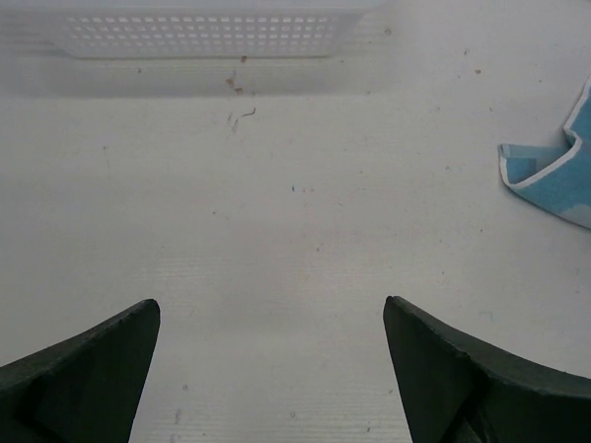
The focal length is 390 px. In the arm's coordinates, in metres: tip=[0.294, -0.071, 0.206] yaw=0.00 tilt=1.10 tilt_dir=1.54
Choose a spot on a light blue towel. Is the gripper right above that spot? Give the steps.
Light blue towel: pixel (559, 180)
Spot straight below the gripper: (269, 324)
Offset right in the picture: about 0.272 m
Offset up in the picture: about 0.131 m
Picture right, in the arm's axes = (cos(yaw), sin(yaw)) = (cos(0.00), sin(0.00)) = (1.000, 0.000)
Picture up, in the arm's axes = (-sin(yaw), cos(yaw)) = (0.000, 1.000)
Move = offset right * picture right + offset up * picture up = 0.272 * (1.000, 0.000) + 0.131 * (0.000, 1.000) = (0.272, 0.131) m
Target = tip + move = (0.294, -0.071) + (0.272, 0.131) = (0.566, 0.060) m
Length of the move = sqrt(0.272^2 + 0.131^2) = 0.302 m
Lined up (within 0.02 m)? 0.302 >= 0.02, so no
